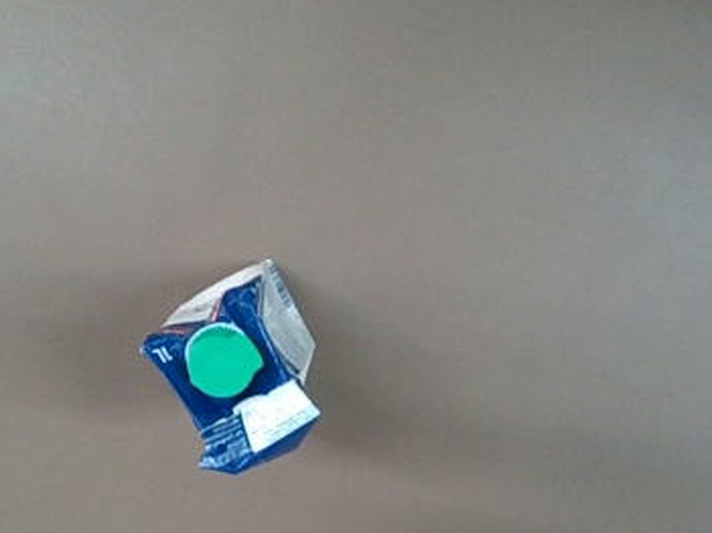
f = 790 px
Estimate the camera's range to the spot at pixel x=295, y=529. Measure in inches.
21.9
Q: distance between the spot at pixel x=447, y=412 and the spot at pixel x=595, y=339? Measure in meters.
0.113
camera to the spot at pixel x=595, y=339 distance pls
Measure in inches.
22.2
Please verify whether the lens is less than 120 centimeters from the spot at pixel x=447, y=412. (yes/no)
Yes.
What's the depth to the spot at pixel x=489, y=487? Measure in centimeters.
56.5
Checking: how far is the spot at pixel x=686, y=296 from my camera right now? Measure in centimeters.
56.6
